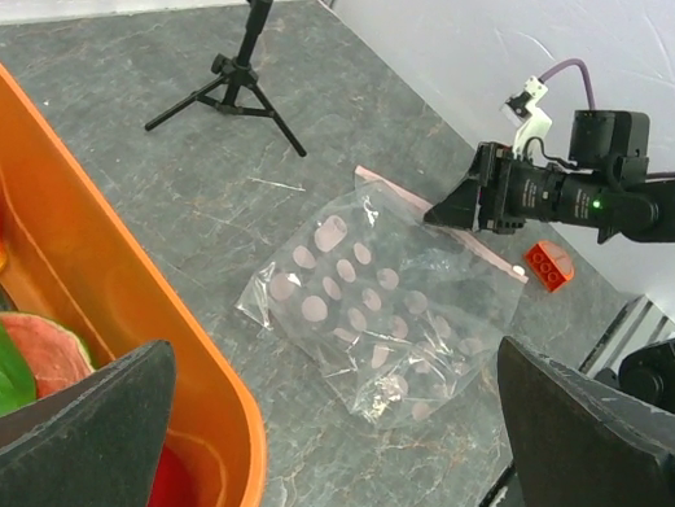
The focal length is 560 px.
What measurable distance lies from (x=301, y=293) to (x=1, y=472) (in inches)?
18.42

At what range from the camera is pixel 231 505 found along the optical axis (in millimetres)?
271

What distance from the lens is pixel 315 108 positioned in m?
0.771

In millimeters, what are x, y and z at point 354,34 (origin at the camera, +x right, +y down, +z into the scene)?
(28, -365, 949)

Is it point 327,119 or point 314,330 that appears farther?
point 327,119

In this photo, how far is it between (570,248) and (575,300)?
111 millimetres

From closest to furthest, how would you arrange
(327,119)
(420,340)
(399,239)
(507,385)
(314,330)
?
1. (507,385)
2. (314,330)
3. (420,340)
4. (399,239)
5. (327,119)

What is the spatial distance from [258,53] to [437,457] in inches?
22.90

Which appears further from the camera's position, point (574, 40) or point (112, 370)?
point (574, 40)

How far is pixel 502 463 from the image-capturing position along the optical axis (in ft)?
1.776

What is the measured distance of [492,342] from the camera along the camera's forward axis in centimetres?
63.8

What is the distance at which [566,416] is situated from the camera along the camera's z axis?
10.0cm

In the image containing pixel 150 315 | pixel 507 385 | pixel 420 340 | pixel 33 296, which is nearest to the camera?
pixel 507 385

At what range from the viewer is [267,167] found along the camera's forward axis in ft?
2.164

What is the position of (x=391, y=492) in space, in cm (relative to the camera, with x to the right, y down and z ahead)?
(4.7, 20.6, 47.5)

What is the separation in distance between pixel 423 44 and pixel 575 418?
0.912m

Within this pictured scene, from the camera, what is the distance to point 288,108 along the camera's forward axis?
2.442ft

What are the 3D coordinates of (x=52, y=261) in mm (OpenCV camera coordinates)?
(-203, 6, 399)

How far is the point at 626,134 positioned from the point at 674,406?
0.861ft

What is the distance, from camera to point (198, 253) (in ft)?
1.788

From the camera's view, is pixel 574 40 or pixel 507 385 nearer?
pixel 507 385

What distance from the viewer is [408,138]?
0.826 m

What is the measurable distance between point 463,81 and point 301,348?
1.871 ft
